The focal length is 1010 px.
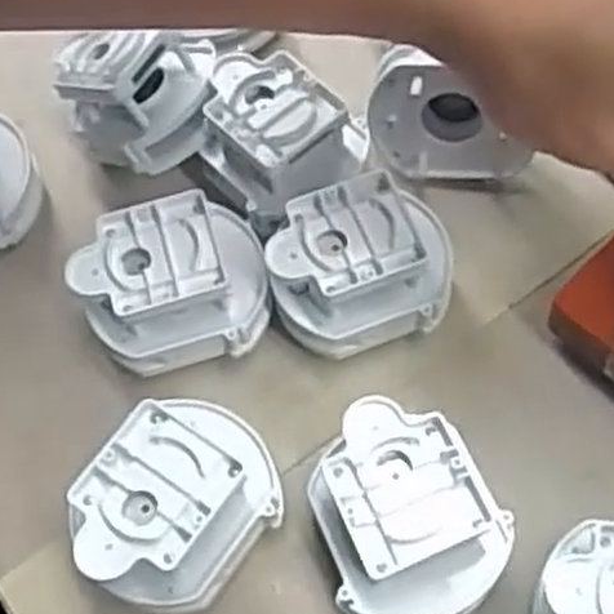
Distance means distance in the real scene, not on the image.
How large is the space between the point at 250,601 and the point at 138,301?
115 millimetres

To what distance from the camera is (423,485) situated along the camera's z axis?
333 millimetres

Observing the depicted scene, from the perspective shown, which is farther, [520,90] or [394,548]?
[394,548]

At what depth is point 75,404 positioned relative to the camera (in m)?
0.408

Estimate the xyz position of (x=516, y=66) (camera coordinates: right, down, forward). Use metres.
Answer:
(0.058, -0.066, 0.273)

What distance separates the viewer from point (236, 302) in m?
0.386

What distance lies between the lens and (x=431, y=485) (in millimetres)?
332

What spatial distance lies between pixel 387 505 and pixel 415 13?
155mm

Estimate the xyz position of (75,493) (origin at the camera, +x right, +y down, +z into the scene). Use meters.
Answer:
(-0.076, 0.061, 0.339)

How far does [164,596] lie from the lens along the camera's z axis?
344 mm

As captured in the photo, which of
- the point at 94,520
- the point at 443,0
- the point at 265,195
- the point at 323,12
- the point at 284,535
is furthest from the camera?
the point at 265,195

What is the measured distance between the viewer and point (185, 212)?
0.387 meters

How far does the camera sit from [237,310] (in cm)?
38.7

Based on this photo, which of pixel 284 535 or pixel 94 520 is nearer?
pixel 94 520

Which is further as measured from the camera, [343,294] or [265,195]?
[265,195]

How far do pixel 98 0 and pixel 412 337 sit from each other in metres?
0.173

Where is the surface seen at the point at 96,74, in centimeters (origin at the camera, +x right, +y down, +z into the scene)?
(-8.7, -9.6, 41.9)

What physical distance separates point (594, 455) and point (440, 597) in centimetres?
8.9

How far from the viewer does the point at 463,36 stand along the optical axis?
27.6 centimetres

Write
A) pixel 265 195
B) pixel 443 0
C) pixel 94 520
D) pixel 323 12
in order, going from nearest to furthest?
pixel 443 0, pixel 323 12, pixel 94 520, pixel 265 195

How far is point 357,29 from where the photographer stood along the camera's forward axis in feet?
1.002

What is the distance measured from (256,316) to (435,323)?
7.0 centimetres

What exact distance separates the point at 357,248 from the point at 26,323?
14.8 centimetres
